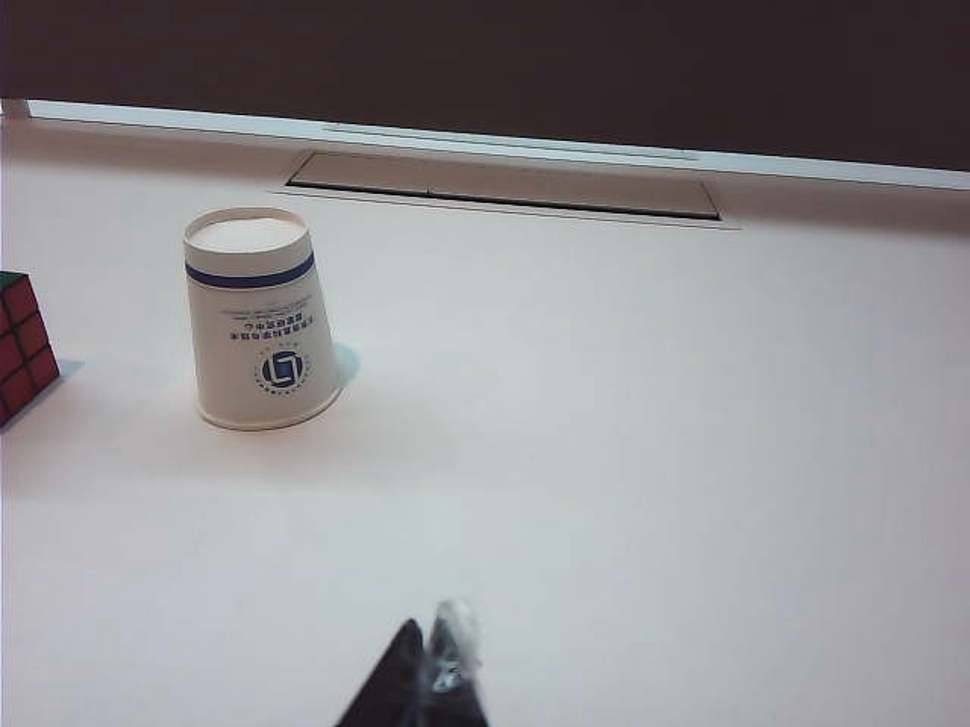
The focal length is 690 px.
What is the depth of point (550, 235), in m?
0.540
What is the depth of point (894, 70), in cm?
62.2
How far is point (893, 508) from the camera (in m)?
0.309
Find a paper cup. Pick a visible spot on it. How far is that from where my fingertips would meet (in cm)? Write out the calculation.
Where the fingertips would meet: at (429, 629), depth ≈ 9.6 cm
Paper cup: at (267, 374), depth ≈ 31.6 cm
Ahead = object depth - fingertip depth = 31.6 - 9.6 = 22.0 cm
Right of the fingertips ≈ -9.5 cm
Down from the fingertips ≈ -3.1 cm
Total distance = sqrt(ahead^2 + right^2 + down^2) = sqrt(22.0^2 + (-9.5)^2 + (-3.1)^2) = 24.2 cm
